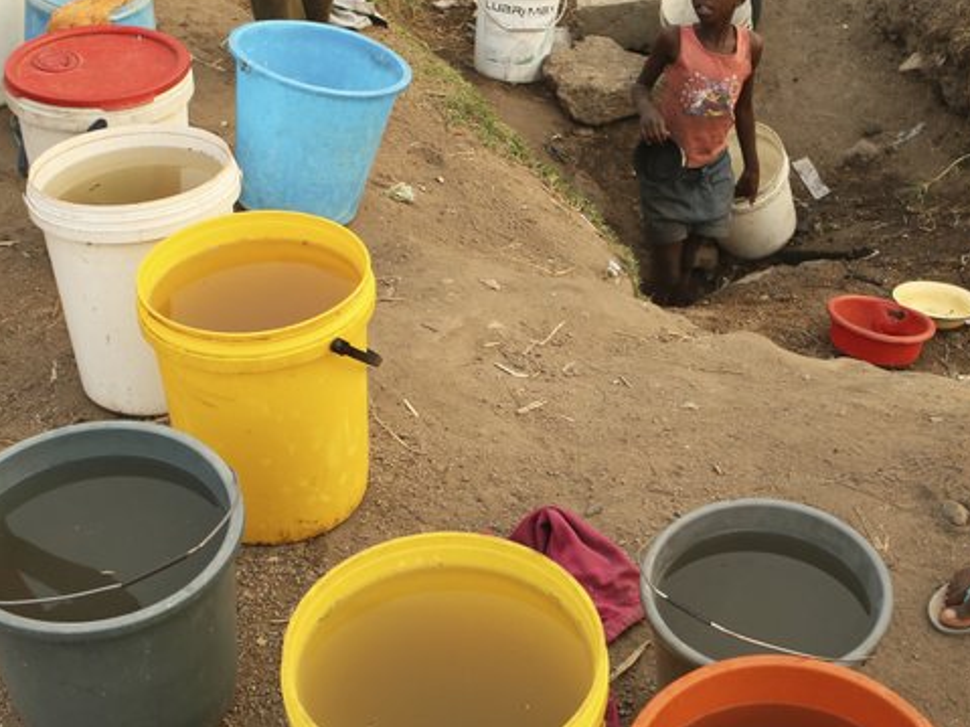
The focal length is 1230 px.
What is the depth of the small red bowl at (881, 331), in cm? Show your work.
Opposite edges: (827, 302), (934, 335)
Real size ≈ 39.2 cm
Size in pixels = √((934 − 827)² + (335 − 302)²) = 112 px
Depth = focal length × real size / size in pixels = 1230 × 39.2 / 112 = 430.5 cm
